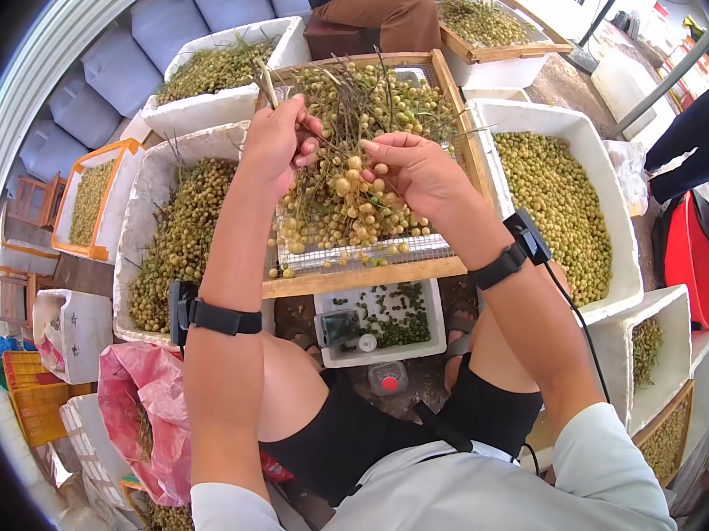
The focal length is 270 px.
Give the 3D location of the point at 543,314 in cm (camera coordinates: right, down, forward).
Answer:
(19.2, 5.2, 22.6)

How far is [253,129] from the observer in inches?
9.27

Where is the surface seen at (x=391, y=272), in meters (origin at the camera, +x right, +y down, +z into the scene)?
(0.061, 0.011, 0.445)

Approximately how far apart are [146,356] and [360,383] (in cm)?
56.6

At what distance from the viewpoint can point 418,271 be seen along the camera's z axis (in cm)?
44.1

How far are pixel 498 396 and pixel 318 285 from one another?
15.24 inches

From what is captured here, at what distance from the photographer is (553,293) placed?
0.758 ft

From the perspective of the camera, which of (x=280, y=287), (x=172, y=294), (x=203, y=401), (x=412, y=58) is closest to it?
(x=203, y=401)

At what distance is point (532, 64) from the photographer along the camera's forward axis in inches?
27.95

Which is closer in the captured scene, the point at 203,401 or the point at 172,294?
the point at 203,401

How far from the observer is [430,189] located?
268 millimetres

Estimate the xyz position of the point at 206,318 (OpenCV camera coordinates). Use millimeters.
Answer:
(-131, 46, 211)

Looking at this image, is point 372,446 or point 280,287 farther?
point 280,287

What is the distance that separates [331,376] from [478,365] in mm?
232

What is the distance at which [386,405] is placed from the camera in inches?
27.98

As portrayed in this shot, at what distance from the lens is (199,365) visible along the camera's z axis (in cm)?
20.2

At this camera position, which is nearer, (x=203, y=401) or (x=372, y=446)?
(x=203, y=401)

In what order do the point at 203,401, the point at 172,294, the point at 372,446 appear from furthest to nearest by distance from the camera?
the point at 372,446 → the point at 172,294 → the point at 203,401

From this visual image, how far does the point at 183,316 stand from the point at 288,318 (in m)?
0.554

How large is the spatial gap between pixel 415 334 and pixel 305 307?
1.061ft

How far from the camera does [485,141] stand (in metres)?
0.518

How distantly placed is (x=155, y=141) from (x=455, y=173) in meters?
1.097

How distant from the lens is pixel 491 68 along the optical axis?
65.4 cm
